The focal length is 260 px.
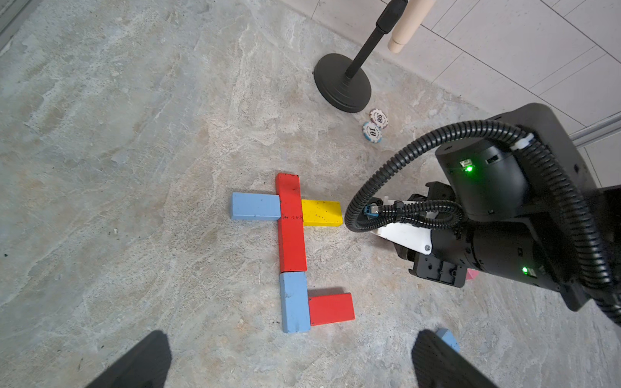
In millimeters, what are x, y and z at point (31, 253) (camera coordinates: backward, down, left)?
(-211, 49, 249)

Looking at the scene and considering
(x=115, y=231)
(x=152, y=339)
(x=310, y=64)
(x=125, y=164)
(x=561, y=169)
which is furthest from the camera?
(x=310, y=64)

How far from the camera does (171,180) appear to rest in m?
0.29

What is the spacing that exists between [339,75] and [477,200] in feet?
1.10

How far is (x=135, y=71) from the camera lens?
316mm

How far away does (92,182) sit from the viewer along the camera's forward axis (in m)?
0.25

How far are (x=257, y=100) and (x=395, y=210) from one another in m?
0.25

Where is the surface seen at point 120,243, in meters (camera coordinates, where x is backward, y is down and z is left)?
(-0.244, 0.047, 0.191)

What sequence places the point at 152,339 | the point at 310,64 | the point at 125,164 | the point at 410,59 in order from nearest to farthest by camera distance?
1. the point at 152,339
2. the point at 125,164
3. the point at 310,64
4. the point at 410,59

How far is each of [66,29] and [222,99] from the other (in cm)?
19.9

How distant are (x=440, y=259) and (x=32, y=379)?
397 millimetres

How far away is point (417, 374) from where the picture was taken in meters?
0.10

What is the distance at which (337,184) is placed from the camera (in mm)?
392

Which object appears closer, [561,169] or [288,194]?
[561,169]

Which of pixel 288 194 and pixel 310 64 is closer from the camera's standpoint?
pixel 288 194

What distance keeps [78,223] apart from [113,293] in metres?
0.07

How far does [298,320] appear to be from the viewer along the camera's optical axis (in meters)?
0.28

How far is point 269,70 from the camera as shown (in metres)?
0.41

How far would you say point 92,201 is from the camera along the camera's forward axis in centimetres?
24.7

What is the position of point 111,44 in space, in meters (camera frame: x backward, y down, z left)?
(-0.315, -0.184, 0.261)

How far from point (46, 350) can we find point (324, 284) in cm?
26.9

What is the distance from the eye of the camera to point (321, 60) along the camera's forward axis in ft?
1.50

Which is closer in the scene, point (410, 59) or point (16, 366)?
point (16, 366)
